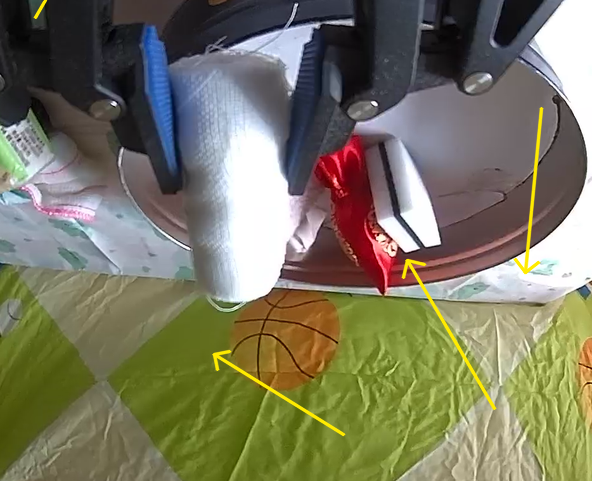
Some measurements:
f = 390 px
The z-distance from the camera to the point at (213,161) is 10.1 centimetres.
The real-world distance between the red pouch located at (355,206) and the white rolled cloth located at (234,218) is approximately 14.7 centimetres.
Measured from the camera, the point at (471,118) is 21.9 centimetres away.
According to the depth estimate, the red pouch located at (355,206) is 24.6 centimetres from the camera.
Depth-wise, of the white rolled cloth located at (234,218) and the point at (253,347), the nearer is the white rolled cloth located at (234,218).
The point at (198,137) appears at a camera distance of 9.9 centimetres.
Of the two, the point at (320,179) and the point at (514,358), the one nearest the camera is the point at (320,179).
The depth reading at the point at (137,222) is 39.3 centimetres.
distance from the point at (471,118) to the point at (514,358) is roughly 43.3 centimetres
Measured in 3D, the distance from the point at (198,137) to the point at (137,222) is 32.8 centimetres.
